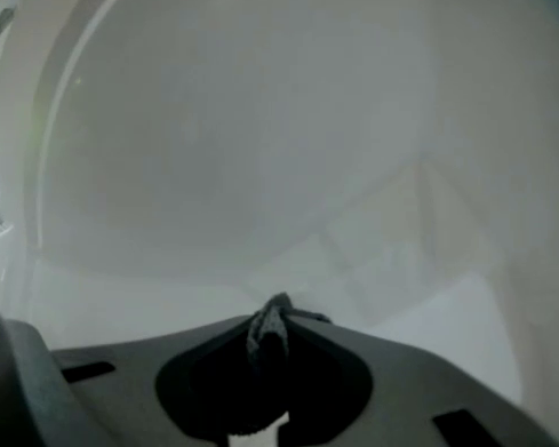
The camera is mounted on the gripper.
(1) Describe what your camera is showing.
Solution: A grey gripper with black parts is at the bottom of the view, with a bit of dark grey material at its middle, facing a smooth, glossy white surface that looks like the inside of a basin.
(2) For this image, determine the depth of the point at (x=282, y=133). Measure in cm. A rough figure will do.
Solution: Roughly 13 cm
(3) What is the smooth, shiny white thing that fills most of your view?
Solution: A glossy white surface, possibly a basin
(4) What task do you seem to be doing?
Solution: Possibly wiping a white basin with a grey cloth
